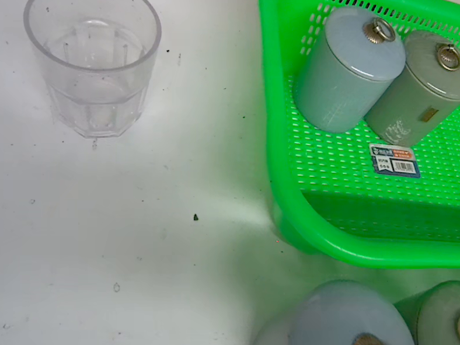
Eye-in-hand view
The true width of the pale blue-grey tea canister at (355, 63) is 0.07 m.
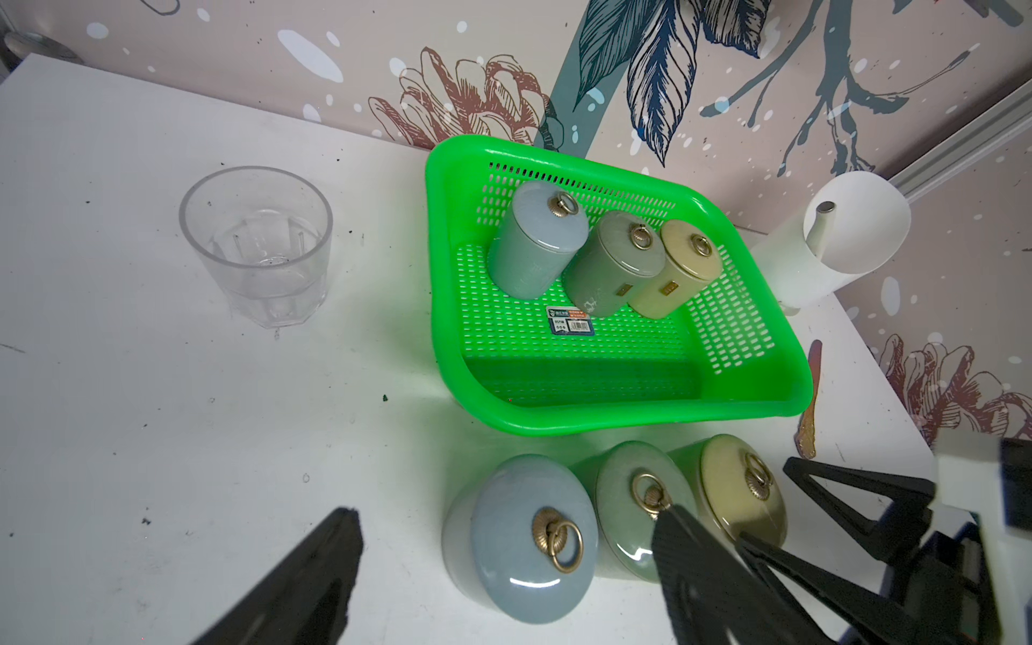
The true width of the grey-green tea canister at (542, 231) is 0.07 m.
